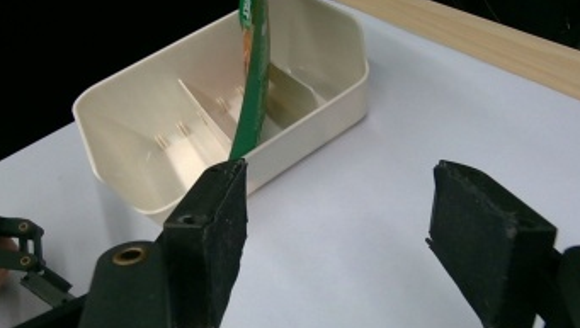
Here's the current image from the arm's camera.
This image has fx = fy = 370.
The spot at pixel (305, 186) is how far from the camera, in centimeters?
The spot at pixel (305, 186) sits about 32.1 cm away.
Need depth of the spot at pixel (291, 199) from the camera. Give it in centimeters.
Its depth is about 31.5 cm.
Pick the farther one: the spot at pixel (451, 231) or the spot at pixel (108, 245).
The spot at pixel (108, 245) is farther.
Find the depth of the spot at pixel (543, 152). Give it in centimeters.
Roughly 27.8 cm.
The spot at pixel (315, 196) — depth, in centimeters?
The spot at pixel (315, 196) sits about 31.1 cm away.
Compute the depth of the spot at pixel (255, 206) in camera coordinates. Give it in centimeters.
32.1 cm from the camera.
